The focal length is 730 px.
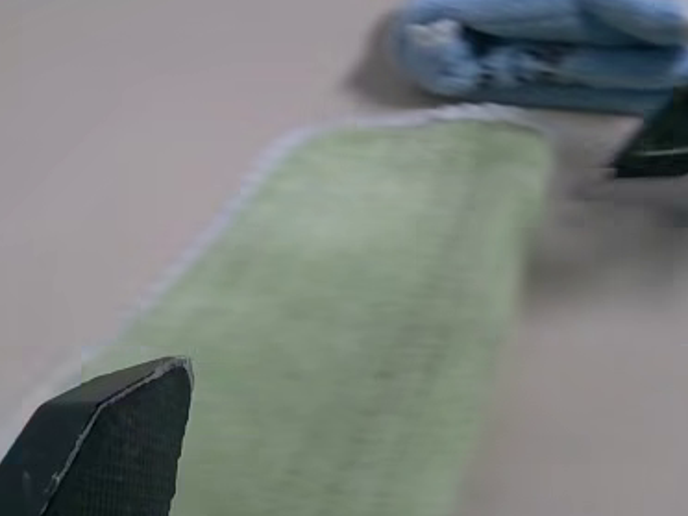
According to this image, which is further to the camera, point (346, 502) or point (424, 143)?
point (424, 143)

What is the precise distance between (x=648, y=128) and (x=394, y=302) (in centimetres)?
10.4

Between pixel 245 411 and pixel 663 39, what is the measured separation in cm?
24.4

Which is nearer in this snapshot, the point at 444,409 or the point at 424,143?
the point at 444,409

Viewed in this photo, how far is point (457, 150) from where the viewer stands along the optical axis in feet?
1.004

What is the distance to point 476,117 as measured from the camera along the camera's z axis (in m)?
0.329

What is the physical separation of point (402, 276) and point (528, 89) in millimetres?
149

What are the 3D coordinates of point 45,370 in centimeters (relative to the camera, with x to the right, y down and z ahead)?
(-8.7, 3.3, 21.4)

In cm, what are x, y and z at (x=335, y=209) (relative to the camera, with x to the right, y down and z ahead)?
(-0.3, -1.8, 27.5)

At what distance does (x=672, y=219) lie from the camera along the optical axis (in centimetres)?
26.5

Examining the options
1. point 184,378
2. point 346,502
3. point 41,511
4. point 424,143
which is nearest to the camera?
point 41,511

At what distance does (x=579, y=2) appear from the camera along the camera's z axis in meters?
0.325

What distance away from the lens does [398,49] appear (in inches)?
13.71

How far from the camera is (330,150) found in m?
0.311

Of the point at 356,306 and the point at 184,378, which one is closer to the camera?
the point at 184,378

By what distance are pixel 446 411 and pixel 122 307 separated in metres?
0.108

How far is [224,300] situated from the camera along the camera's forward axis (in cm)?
23.6

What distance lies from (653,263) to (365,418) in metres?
0.119

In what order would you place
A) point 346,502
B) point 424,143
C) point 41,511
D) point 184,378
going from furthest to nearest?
point 424,143 > point 346,502 > point 184,378 > point 41,511

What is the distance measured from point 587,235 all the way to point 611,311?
41mm

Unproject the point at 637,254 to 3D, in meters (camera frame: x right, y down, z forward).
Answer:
(0.101, -0.001, 0.248)

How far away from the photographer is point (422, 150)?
0.307 metres

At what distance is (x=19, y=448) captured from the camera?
6.9cm
